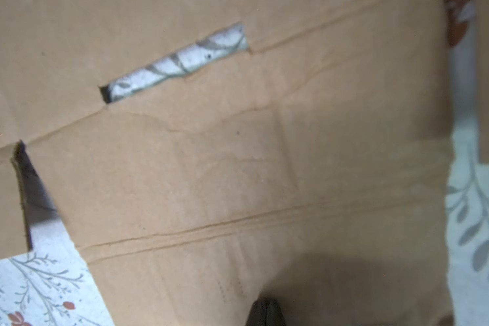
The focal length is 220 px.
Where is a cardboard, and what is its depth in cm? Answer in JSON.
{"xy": [261, 177], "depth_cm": 8.1}
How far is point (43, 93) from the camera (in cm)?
9.0
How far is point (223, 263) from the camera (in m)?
0.094
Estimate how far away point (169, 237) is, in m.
0.096
